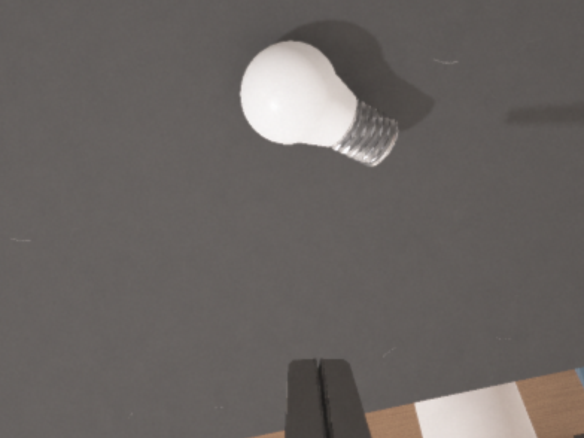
**Looking down the gripper's axis, how far ahead of the tips is the bulb, in inches?**
Close to 2.6 inches.

**Looking at the gripper, is point (505, 227) off to its left or its right?**
I'm going with right.

**Hey, is the hand aimed at the bulb to within about 1.6 inches? Answer yes or no.**
yes

**Compute the distance between the fingertips and point (419, 283). Answer in inches.**
roughly 5.6 inches

**What is the depth gap between the gripper fingertips and point (312, 103), along the approach direction only, in inches?**
Point (312, 103): 2.6 inches.

